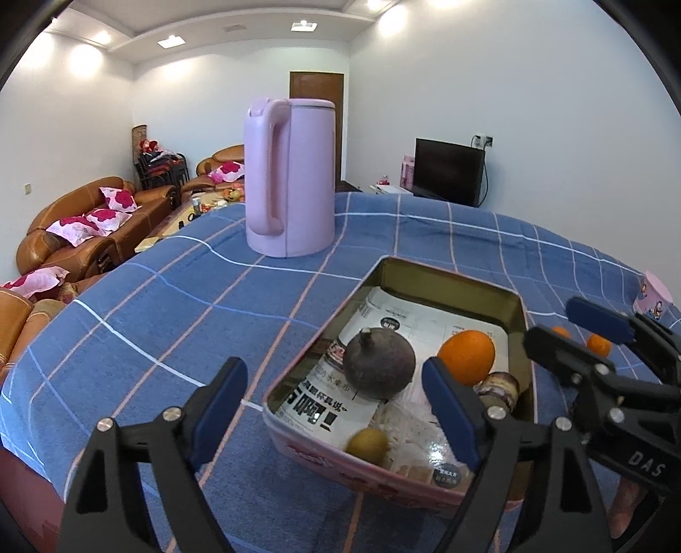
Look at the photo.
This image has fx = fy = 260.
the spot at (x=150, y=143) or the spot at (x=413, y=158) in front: The spot at (x=413, y=158).
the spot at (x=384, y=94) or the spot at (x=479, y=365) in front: The spot at (x=479, y=365).
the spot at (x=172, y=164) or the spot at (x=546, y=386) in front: The spot at (x=546, y=386).
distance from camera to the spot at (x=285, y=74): 2.96 metres.
